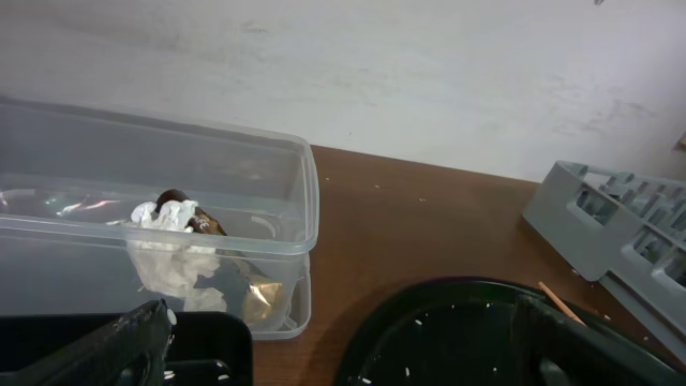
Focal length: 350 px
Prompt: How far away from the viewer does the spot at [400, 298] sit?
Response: approximately 0.329 m

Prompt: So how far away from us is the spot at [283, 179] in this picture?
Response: approximately 0.384 m

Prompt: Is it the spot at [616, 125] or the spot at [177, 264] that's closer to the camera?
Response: the spot at [177, 264]

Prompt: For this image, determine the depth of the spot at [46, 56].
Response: approximately 0.497 m

